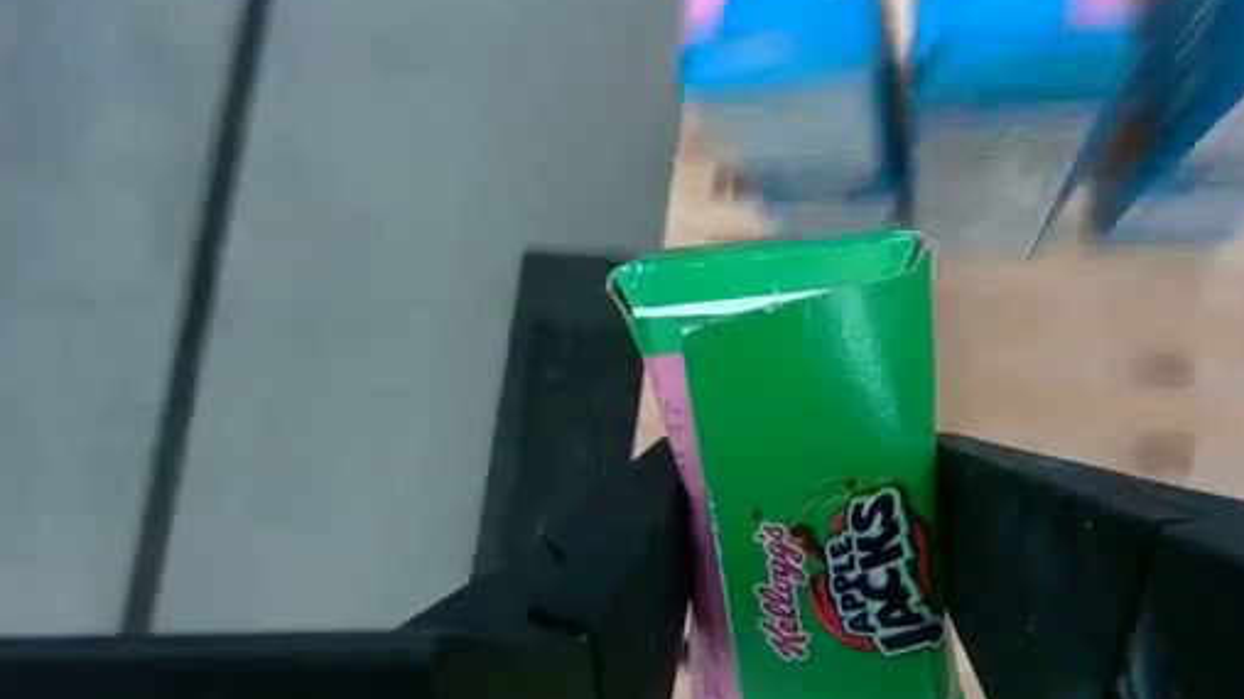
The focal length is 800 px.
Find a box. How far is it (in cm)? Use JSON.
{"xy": [1021, 57], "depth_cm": 14.5}
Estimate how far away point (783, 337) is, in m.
0.08
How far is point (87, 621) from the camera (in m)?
1.53
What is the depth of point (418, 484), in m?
1.42
